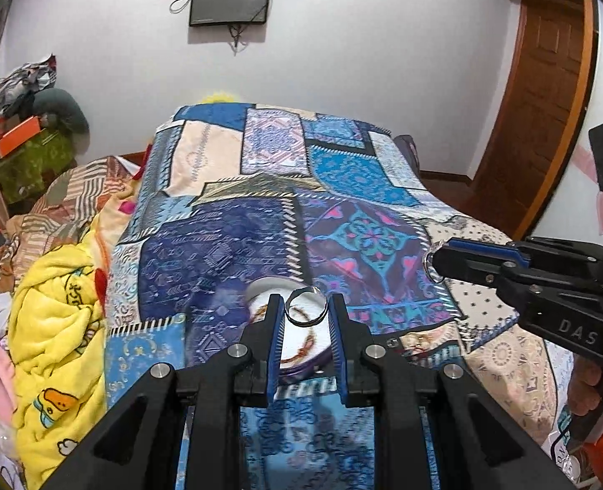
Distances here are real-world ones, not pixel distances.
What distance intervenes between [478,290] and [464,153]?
2.107 metres

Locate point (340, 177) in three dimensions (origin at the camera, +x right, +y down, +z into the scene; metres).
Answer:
(0.099, -0.169, 0.627)

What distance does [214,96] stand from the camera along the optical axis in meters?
1.196

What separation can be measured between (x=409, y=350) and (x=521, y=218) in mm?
1914

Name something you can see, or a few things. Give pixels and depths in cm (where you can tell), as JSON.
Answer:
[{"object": "plain silver metal ring", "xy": [306, 311]}, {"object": "patchwork-quilted bed", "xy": [232, 257], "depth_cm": 28.5}]

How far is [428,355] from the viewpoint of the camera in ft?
0.777

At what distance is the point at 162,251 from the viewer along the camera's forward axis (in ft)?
0.926

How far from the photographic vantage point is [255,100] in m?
1.277

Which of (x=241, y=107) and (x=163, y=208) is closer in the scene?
(x=163, y=208)

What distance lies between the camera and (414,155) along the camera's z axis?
4.928 feet

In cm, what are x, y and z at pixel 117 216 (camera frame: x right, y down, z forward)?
(-38.2, -5.5, 42.9)

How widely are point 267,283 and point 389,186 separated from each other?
0.512 meters

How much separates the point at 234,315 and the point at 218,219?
0.132m

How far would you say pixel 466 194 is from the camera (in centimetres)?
187.3

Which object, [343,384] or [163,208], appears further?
[163,208]

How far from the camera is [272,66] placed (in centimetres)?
115.2

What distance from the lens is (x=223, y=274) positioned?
272 millimetres

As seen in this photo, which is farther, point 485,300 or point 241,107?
point 241,107
